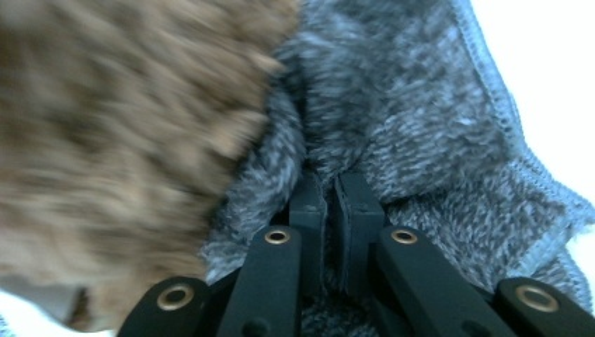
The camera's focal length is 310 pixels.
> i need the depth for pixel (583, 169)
11.9 centimeters
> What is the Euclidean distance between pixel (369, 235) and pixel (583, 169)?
10.5 centimeters
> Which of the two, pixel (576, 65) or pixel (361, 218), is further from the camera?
Pixel (576, 65)
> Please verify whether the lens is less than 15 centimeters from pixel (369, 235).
Yes
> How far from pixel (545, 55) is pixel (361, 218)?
12.8 centimeters
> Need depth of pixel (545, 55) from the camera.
13.4 centimeters
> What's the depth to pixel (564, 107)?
12.7 centimeters
